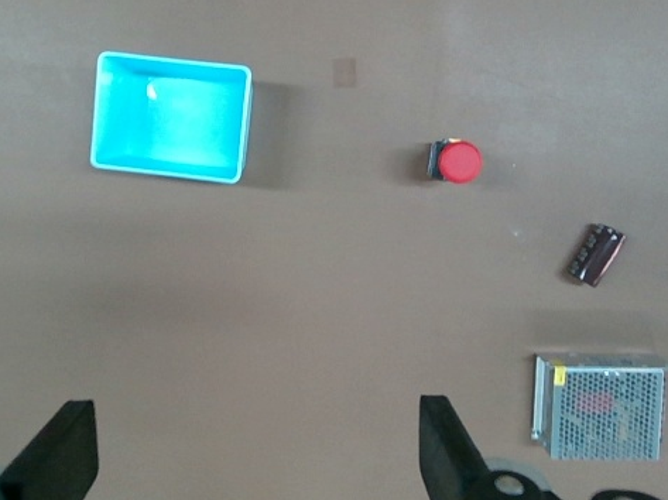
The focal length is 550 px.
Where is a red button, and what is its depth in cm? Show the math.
Pixel: (458, 158)
Edges: (438, 162), (482, 162)
Apparent size = 482 - 438 = 44 px
Actual size ~ 3.9 cm
Depth = focal length * actual size / apparent size = 550 * 3.9 / 44 = 48.8 cm
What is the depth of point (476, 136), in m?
0.567
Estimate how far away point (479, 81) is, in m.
0.561
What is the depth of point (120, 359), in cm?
61.2
